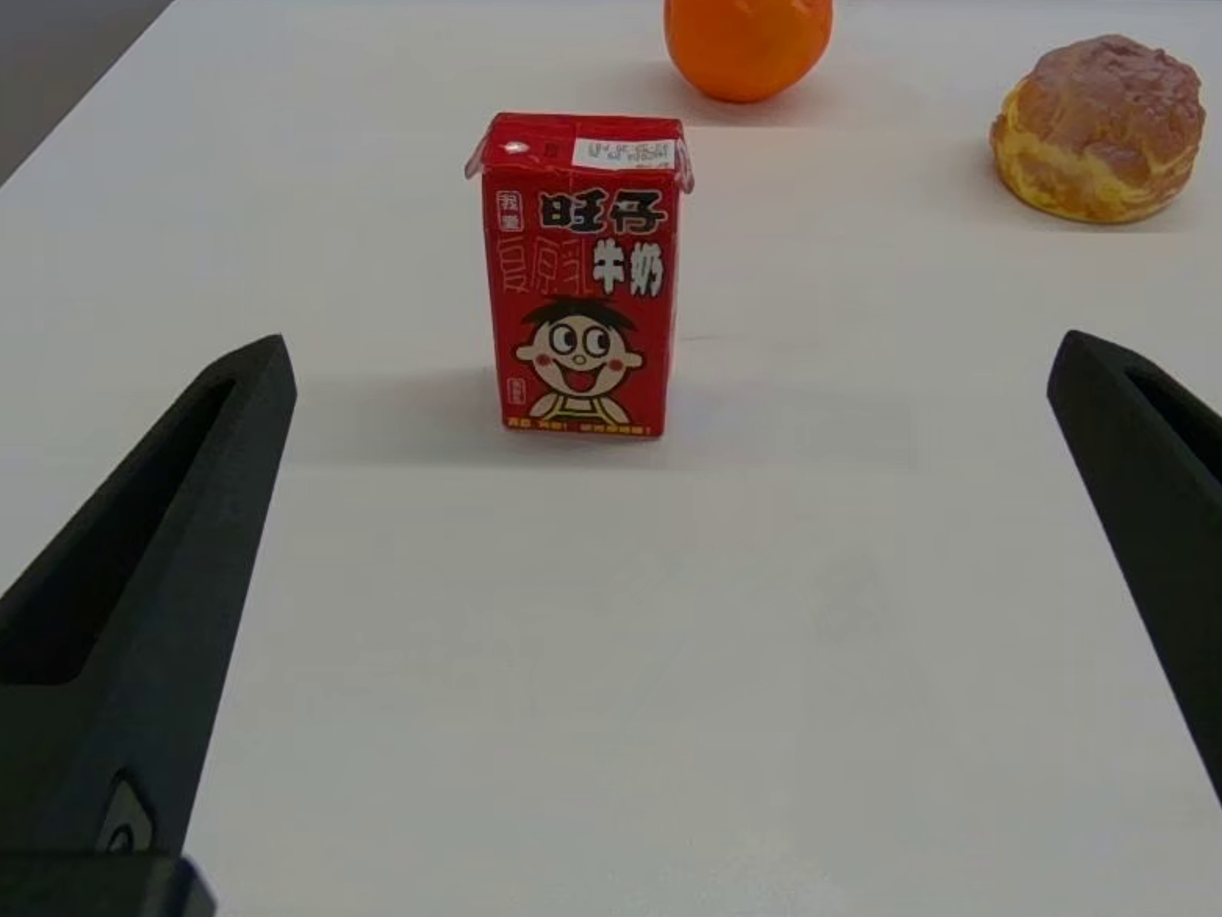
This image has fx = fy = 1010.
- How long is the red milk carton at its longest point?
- about 9 centimetres
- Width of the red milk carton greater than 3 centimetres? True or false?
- true
